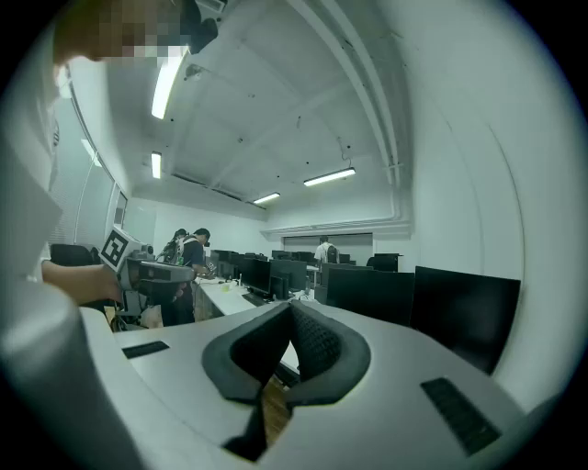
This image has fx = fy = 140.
<question>Depth estimate for point (357, 237), please. Give it in meters. Roughly is fine. Leave out the unit.</question>
<answer>3.8</answer>
<question>What depth does the camera see point (352, 128) at in meters? Roughly is fine. Leave out the unit.</question>
<answer>2.0</answer>
<question>What's nearer the camera in this picture, point (344, 233) or point (389, 186)?</question>
<answer>point (389, 186)</answer>
<question>What distance is point (237, 148) from the camera at in meters? Roughly is fine. Leave out the unit.</question>
<answer>2.7</answer>
<question>Guess how far point (233, 151) is from the lens. Give it in meters. Roughly is fine. Leave out the unit.</question>
<answer>2.8</answer>
<question>Tell me how far into the scene point (220, 144) sits, measured from the camera. Give it in meters. Roughly is fine. Leave out the unit.</question>
<answer>2.5</answer>
<question>Straight-line distance, point (233, 151) to point (344, 233) in meters? Roughly is fine. Leave out the unit.</question>
<answer>3.6</answer>
<question>How far is point (389, 186) located from point (237, 148) in meters? Roughly is fine. Leave out the unit.</question>
<answer>3.7</answer>
